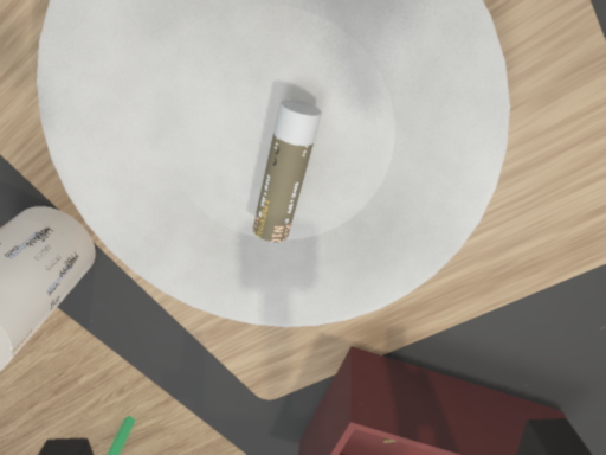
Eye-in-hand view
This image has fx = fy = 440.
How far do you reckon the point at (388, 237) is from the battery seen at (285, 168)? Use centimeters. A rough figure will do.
My estimate is 6 centimeters.
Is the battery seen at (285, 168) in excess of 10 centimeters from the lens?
Yes
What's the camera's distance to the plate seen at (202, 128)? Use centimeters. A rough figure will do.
Approximately 21 centimeters.
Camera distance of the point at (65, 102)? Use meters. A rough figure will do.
Somewhere near 0.19 meters.
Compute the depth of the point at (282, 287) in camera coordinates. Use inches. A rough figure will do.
Looks like 9 inches.
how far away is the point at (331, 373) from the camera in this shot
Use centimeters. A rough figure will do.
Roughly 29 centimeters from the viewpoint.
